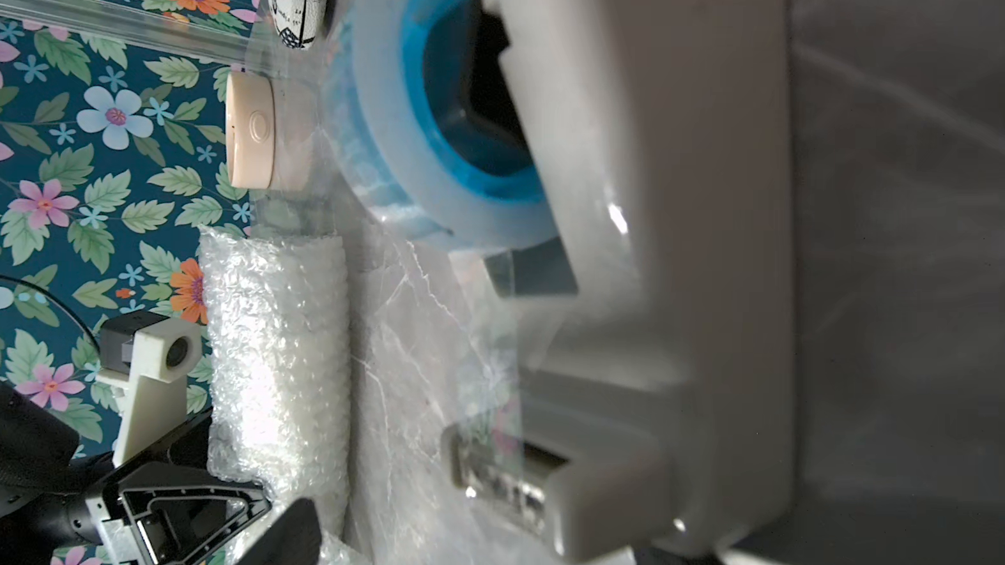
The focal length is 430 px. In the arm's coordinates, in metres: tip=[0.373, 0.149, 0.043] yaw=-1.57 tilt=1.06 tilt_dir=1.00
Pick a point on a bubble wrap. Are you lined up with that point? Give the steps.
Bubble wrap: pixel (274, 285)
Where the gripper would land if lowered vertically: (573, 484)
Gap right in the image ≈ -0.155 m
Gap up in the image ≈ 0.050 m
Image right, in the arm's axes = (cos(yaw), sin(yaw)) = (cos(-1.57), sin(-1.57)) = (0.001, -1.000)
Image up, in the arm's axes = (-sin(yaw), cos(yaw)) = (1.000, 0.001)
Move = gap right × image right + gap up × image up = -0.155 × (0.001, -1.000) + 0.050 × (1.000, 0.001) = (0.050, 0.155) m
Goal = tip + move = (0.373, 0.149) + (0.050, 0.155) = (0.423, 0.304) m
Distance to move = √(0.050² + 0.155²) = 0.163 m
Lined up (within 0.02 m)? 0.163 ≥ 0.02, so no
